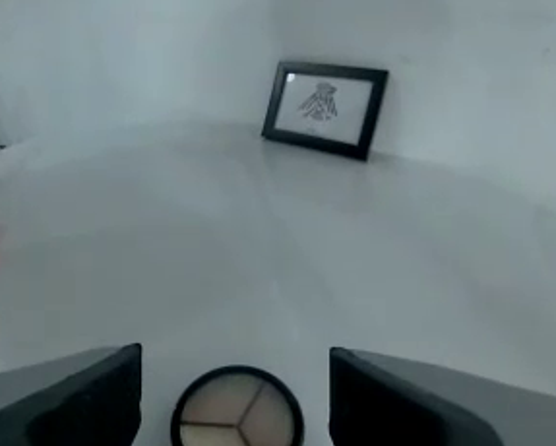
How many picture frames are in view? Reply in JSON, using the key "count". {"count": 1}
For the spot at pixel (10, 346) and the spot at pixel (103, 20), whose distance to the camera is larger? The spot at pixel (103, 20).
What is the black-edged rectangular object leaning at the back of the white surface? It is a framed picture with a dark drawing on a white background.
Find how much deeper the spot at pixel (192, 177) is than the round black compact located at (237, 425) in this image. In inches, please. 8.2 inches.
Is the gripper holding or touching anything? No, its jaws are open and don't appear to be touching anything, though a round object lies between them.
